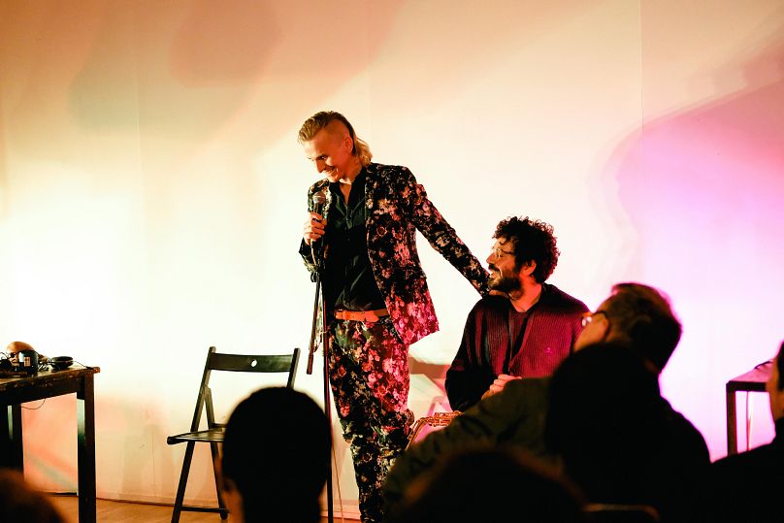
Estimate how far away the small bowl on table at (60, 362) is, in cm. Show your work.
Edge pixels: (50, 364), (73, 361)
Actual size ~ 10.1 cm
Size in pixels = sqrt((73 - 50)**2 + (364 - 361)**2) = 23 px
Focal length ~ 780 px
Distance = focal length * actual size / size in pixels = 780 * 10.1 / 23 = 342.5 cm
